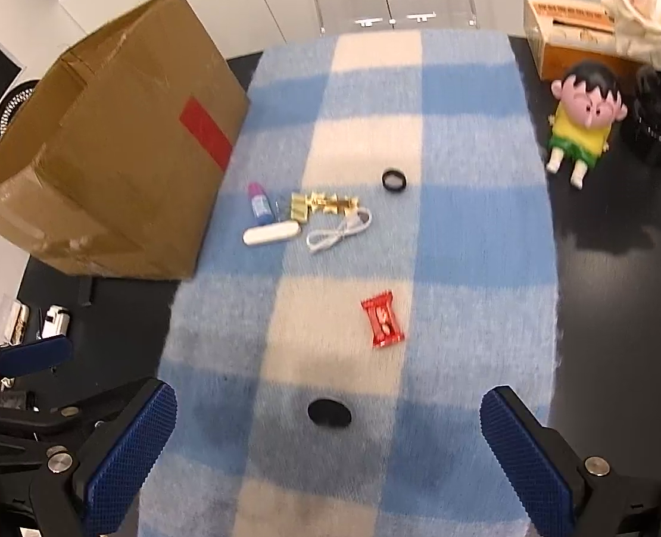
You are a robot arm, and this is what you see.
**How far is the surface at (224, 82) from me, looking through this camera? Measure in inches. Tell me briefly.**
The depth of the surface at (224, 82) is 16.8 in.

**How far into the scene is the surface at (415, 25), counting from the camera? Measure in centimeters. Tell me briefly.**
From the lens, the surface at (415, 25) is about 87.8 cm away.

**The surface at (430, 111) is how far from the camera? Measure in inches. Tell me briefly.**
The depth of the surface at (430, 111) is 15.6 in.

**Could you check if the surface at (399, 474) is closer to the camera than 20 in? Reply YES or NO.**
YES

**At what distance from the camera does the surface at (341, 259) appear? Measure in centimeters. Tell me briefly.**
The surface at (341, 259) appears at a camera distance of 35.7 cm.

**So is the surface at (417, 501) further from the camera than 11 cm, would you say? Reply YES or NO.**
YES

